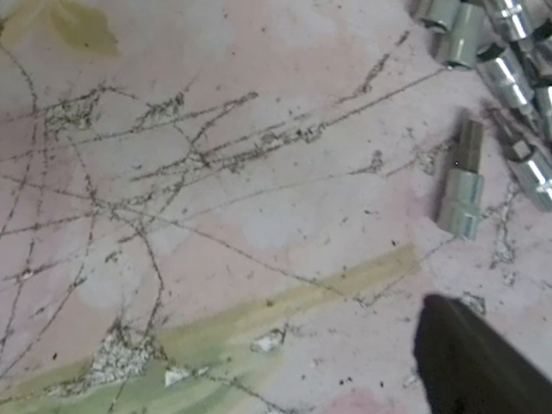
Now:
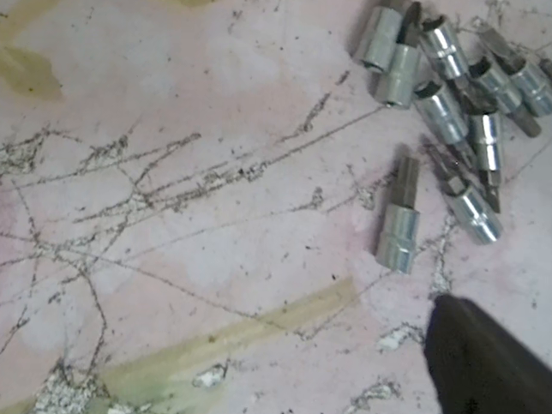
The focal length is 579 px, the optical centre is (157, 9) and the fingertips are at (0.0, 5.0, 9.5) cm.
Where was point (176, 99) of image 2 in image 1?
[232, 56]
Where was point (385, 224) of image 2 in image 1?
[448, 188]
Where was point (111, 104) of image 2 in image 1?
[167, 61]
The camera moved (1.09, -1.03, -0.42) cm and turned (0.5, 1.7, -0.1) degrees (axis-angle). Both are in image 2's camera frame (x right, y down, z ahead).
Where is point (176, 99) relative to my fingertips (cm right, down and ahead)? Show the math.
Same point in image 1: (232, 56)
Lens distortion: small
With the camera's turn undone = (232, 56) rotated by (-0.5, -1.7, 0.1) degrees = (215, 61)
Shift in x = 215 - 176 = 39 px
Pixels from centre = 215 - 157 = 58 px
Depth = (focal length * move right - pixels from centre * move ahead) / shift = (579 * 1.09 - 58 * (-0.42)) / 39 = (631.11 - (-24.36)) / 39 = 655.47 / 39 = 16.8 cm
Right of the camera ≈ 0.6 cm
Down from the camera ≈ 2.4 cm
From the fingertips = (right, down, depth) - fingertips = (0.6, 2.4, 16.8) - (0.0, 5.0, 9.5) = (0.6, -2.6, 7.3) cm
Between the fingers? no
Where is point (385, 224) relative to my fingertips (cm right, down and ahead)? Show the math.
Same point in image 1: (448, 188)
Lens distortion: small
With the camera's turn undone = (448, 188) rotated by (-0.5, -1.7, 0.1) degrees = (427, 191)
Shift in x = 427 - 385 = 42 px
Pixels from centre = 427 - 157 = 270 px
Depth = (focal length * move right - pixels from centre * move ahead) / shift = (579 * 1.09 - 270 * (-0.42)) / 42 = (631.11 - (-113.4)) / 42 = 744.51 / 42 = 17.7 cm
Right of the camera ≈ 7.0 cm
Down from the camera ≈ 6.1 cm
From the fingertips = (right, down, depth) - fingertips = (7.0, 6.1, 17.7) - (0.0, 5.0, 9.5) = (7.0, 1.1, 8.2) cm
Between the fingers? no
